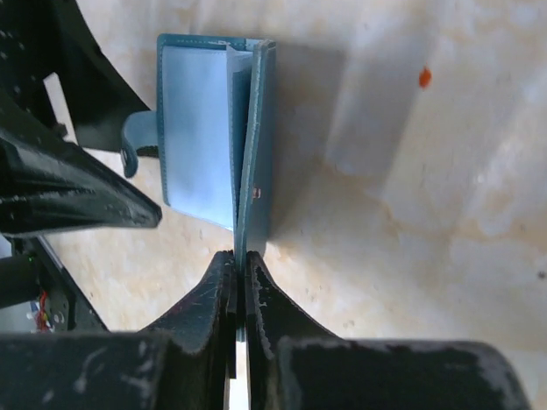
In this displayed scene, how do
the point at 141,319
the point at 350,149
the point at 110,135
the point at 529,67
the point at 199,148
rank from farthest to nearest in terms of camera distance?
the point at 141,319
the point at 110,135
the point at 199,148
the point at 350,149
the point at 529,67

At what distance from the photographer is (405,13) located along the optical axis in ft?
0.482

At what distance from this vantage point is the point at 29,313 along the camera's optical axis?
0.538 meters

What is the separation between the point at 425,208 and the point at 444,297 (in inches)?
1.41

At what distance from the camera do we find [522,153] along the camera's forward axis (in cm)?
13.0

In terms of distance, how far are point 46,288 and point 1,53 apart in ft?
1.209

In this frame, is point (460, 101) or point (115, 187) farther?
point (115, 187)

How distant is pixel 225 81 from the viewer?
17.6 centimetres

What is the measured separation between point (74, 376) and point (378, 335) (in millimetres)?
164

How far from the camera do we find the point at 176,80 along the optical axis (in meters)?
0.193

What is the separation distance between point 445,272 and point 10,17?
0.230m

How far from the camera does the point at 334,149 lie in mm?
176

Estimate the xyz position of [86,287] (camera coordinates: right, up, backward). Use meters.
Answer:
(-0.205, -0.091, -0.401)

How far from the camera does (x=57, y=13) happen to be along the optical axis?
19.0 centimetres

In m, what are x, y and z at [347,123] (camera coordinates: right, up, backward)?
(0.032, 0.036, -0.170)

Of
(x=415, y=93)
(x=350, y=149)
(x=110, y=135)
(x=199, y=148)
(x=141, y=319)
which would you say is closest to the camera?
(x=415, y=93)

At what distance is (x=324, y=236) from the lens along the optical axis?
0.186 metres

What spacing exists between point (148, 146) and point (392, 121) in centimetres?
14.5

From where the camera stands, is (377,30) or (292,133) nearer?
(377,30)

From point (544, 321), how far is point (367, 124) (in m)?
0.095

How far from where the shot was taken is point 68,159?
0.168m

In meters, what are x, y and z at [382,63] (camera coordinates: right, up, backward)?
(0.044, 0.057, -0.156)

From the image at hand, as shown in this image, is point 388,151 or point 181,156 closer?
point 388,151
